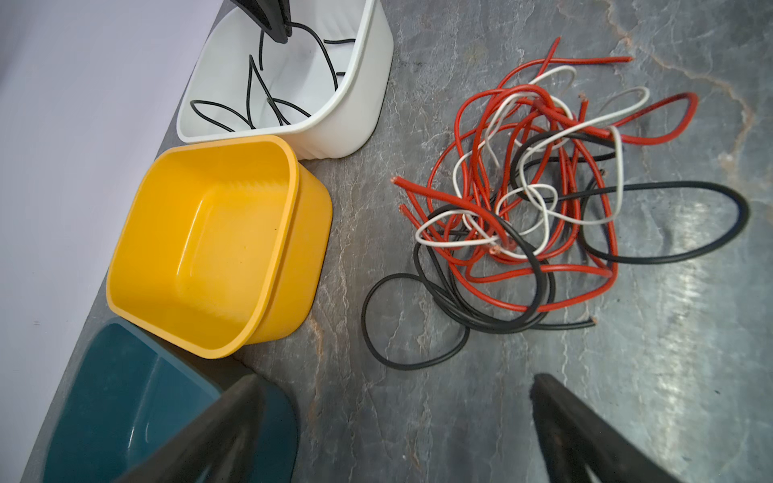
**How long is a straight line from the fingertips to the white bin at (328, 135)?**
about 190 millimeters

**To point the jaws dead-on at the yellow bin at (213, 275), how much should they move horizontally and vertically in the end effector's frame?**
199 millimeters to the left, then 87 millimeters down

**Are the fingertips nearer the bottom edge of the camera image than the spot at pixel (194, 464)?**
no

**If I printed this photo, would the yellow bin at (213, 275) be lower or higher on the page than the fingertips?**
higher

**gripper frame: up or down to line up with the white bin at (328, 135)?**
up

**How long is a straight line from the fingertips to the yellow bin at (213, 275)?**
about 294 millimeters

